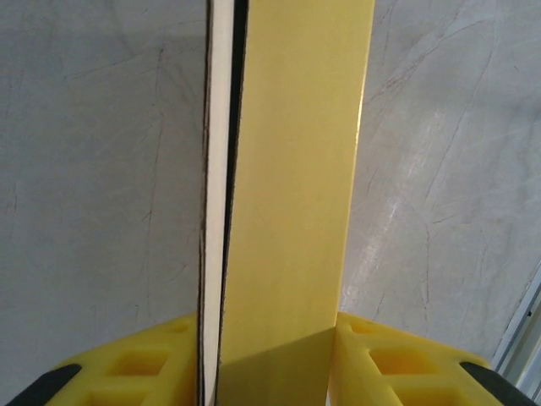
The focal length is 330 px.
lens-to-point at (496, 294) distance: 225 mm
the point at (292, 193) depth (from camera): 70 mm
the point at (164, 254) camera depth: 207 mm
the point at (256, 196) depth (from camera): 69 mm
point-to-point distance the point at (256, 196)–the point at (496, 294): 232 mm
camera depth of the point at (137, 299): 210 mm
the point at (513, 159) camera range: 213 mm
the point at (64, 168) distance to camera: 197 mm
